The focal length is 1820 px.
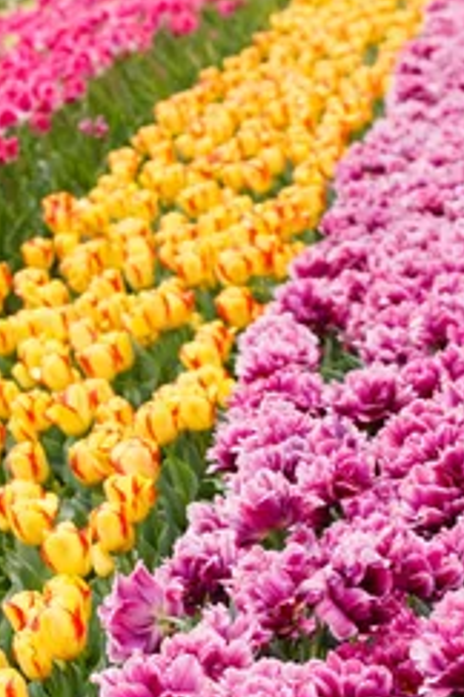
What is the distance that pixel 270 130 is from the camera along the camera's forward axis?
6811 millimetres

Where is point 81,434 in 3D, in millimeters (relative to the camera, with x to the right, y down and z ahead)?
(-324, 185, 3916)

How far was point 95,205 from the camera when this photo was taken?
5848mm

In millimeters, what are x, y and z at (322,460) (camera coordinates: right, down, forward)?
(145, 180, 2931)

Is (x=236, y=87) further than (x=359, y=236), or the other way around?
(x=236, y=87)

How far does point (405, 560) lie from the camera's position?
2500 millimetres

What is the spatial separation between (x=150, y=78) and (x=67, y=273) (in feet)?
13.0

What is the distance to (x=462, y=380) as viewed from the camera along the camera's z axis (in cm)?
330

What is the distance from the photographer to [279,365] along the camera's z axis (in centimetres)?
363

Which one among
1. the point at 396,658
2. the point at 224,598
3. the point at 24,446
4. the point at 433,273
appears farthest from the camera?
the point at 433,273

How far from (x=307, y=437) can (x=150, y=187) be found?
316 centimetres

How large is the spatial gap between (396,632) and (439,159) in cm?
346

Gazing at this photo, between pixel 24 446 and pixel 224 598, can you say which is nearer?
pixel 224 598

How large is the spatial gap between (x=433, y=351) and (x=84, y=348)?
2.59 ft

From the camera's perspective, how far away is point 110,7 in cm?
983

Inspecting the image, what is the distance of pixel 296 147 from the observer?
20.8 ft

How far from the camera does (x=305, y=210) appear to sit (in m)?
5.21

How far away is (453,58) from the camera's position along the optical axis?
24.3 ft

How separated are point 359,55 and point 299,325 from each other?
490cm

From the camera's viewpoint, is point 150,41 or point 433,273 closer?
point 433,273

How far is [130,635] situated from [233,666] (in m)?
0.24

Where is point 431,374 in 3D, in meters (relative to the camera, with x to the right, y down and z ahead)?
(0.37, 0.05, 3.44)

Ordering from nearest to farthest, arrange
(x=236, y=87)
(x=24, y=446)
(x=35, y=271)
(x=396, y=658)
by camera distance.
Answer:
(x=396, y=658) < (x=24, y=446) < (x=35, y=271) < (x=236, y=87)
